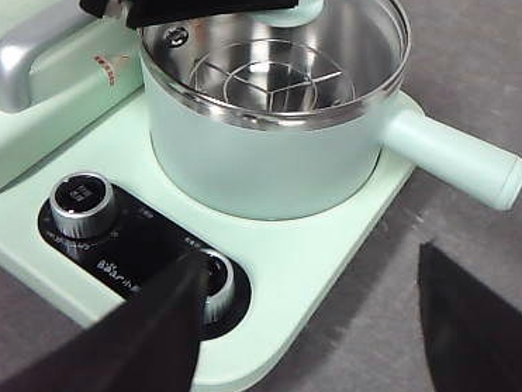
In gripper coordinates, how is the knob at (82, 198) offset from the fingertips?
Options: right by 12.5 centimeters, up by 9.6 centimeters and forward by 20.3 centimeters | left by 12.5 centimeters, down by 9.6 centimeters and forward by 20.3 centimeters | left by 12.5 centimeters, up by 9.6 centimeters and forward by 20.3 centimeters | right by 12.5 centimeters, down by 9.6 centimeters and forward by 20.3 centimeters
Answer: left by 12.5 centimeters, down by 9.6 centimeters and forward by 20.3 centimeters
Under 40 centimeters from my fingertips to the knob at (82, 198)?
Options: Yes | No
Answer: Yes
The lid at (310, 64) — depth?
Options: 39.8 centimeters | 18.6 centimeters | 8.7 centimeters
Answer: 39.8 centimeters
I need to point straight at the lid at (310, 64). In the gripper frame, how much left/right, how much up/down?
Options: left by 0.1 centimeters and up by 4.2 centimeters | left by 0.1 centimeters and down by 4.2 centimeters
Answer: left by 0.1 centimeters and down by 4.2 centimeters
